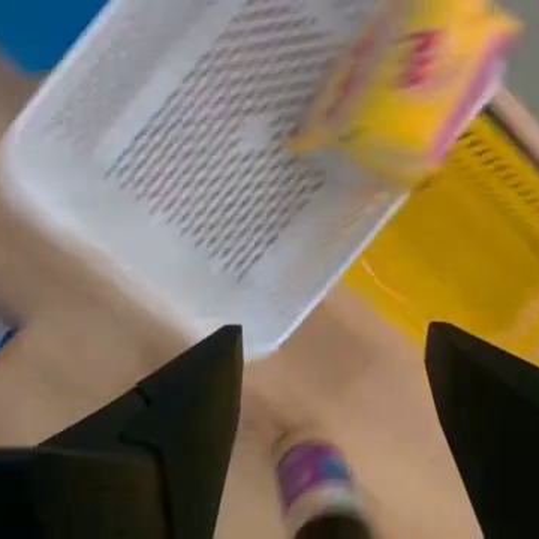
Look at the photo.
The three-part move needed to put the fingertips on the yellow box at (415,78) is one inch to the right, two inches up and four inches forward.
